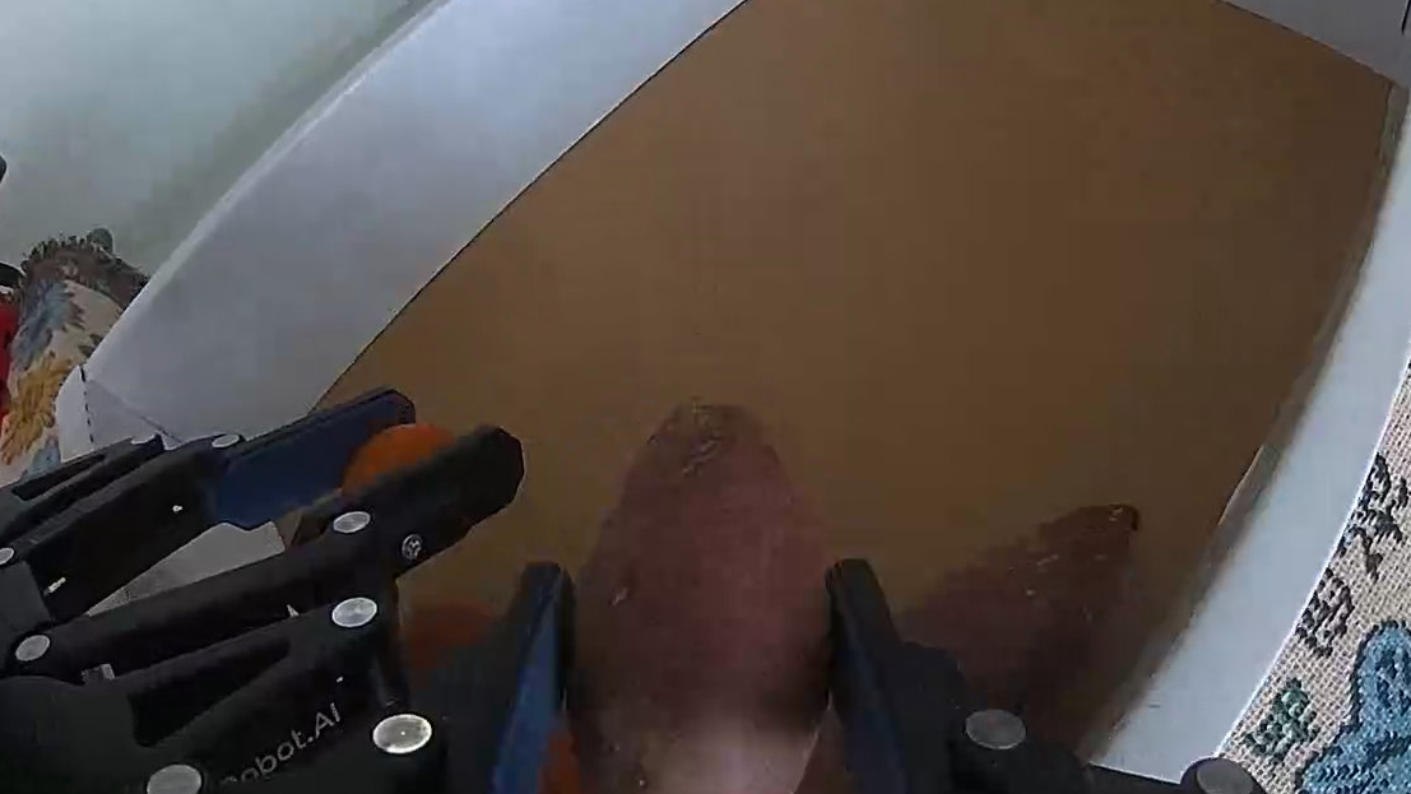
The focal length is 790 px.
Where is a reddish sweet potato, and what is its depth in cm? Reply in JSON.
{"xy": [697, 695], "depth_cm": 9.8}
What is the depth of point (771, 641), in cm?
10.2
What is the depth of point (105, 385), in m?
0.22
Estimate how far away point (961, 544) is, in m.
0.19
